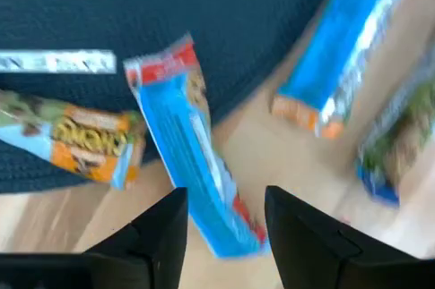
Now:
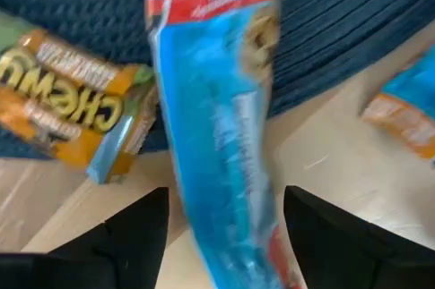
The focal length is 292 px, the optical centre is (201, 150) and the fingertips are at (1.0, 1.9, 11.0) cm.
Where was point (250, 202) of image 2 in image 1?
[213, 176]
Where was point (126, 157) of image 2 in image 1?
[133, 169]
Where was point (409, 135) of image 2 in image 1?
[299, 116]
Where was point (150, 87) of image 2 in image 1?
[140, 123]
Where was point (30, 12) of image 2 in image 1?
[58, 95]
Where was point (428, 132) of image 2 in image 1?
[306, 112]
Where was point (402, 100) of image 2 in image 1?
[288, 97]
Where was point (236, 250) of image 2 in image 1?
[213, 208]
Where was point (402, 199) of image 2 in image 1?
[315, 160]
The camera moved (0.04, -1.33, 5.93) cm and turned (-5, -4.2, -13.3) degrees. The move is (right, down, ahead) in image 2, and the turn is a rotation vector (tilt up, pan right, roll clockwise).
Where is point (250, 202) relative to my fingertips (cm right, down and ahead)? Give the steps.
Same point in image 1: (213, 176)
Lens distortion: small
Without the rotation = (213, 176) rotated by (5, 4.2, 13.3) degrees = (231, 155)
Parallax in y = 155 − 202 = -47 px
Pixels from centre = 155 − 150 = 5 px
Depth = (focal length × move down − pixels from centre × move ahead) ÷ parallax = (292 × (-1.33) − 5 × 5.93) ÷ (-47) = (-388.36 − 29.65) ÷ (-47) = -418.01 ÷ (-47) = 8.9 cm
Right of the camera = (x − centre x) × depth ÷ focal length = (250 − 201) × 8.9 ÷ 292 = 1.5 cm
Down from the camera = (y − centre y) × depth ÷ focal length = (202 − 150) × 8.9 ÷ 292 = 1.6 cm
Offset = (right, down, depth) − fingertips = (1.5, 1.6, 8.9) − (1.0, 1.9, 11.0) = (0.5, -0.3, -2.1) cm
Between the fingers? yes
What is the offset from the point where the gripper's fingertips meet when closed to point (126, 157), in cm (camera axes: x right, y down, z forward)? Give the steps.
Same point in image 1: (133, 169)
Lens distortion: small
Without the rotation = (133, 169) rotated by (5, 4.2, 13.3) degrees = (155, 130)
Parallax in x = 155 − 126 = 29 px
Pixels from centre = 155 − 201 = -46 px
Depth = (focal length × move right − pixels from centre × move ahead) ÷ parallax = (292 × 0.04 − (-46) × 5.93) ÷ 29 = (11.68 − (-272.78)) ÷ 29 = 284.46 ÷ 29 = 9.8 cm
Right of the camera = (x − centre x) × depth ÷ focal length = (126 − 201) × 9.8 ÷ 292 = -2.5 cm
Down from the camera = (y − centre y) × depth ÷ focal length = (157 − 150) × 9.8 ÷ 292 = 0.2 cm
Offset = (right, down, depth) − fingertips = (-2.5, 0.2, 9.8) − (1.0, 1.9, 11.0) = (-3.5, -1.7, -1.2) cm
Between the fingers? no
